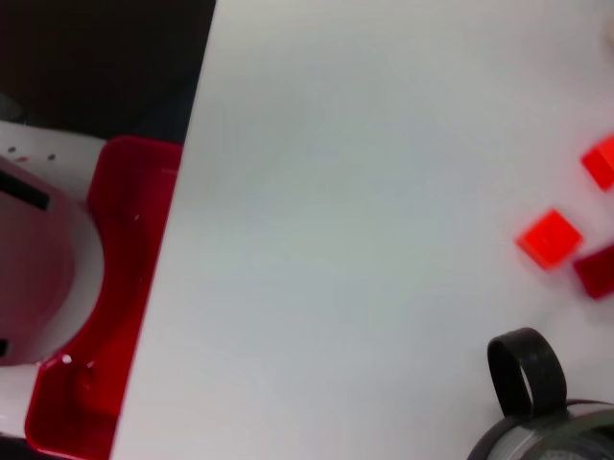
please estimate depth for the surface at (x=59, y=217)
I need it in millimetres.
653 mm

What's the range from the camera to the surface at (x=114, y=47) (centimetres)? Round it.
91 cm

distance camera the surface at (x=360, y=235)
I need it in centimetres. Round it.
22 cm

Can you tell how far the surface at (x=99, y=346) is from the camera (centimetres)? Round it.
75 cm

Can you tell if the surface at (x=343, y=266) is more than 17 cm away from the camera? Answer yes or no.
yes

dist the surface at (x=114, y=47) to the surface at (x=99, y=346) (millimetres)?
462 mm

